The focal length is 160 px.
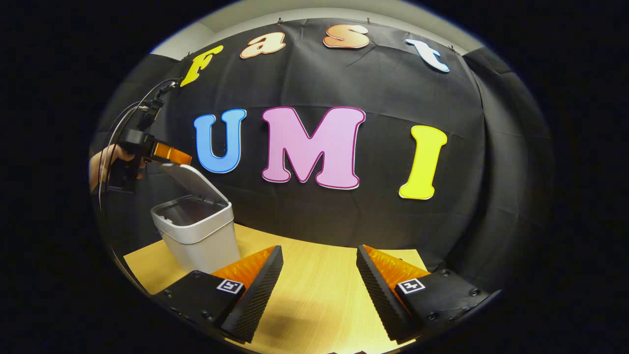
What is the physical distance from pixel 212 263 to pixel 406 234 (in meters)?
0.698

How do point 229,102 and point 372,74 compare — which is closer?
point 372,74

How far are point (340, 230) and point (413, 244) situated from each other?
0.355 meters

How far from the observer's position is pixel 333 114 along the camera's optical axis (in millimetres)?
457

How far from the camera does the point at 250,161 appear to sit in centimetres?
56.1

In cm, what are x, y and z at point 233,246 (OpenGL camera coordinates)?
(-25.2, -22.0, -38.3)

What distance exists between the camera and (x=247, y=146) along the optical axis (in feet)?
1.782

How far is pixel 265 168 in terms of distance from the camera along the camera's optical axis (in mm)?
559

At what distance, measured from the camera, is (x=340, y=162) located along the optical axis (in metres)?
0.501

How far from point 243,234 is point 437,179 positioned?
2.864ft

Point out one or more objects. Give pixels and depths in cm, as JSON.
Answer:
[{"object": "grey bin", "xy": [199, 233], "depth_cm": 25.6}, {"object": "wooden table", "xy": [314, 295], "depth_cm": 34.3}]

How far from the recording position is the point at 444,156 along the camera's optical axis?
0.432m

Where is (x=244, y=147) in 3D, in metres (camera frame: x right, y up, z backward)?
(-0.281, 0.150, -0.546)

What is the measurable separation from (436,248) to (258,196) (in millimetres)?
882

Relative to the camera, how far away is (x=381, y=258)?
10.6 centimetres

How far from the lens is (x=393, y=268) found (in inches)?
3.43

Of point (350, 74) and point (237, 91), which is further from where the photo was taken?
point (237, 91)
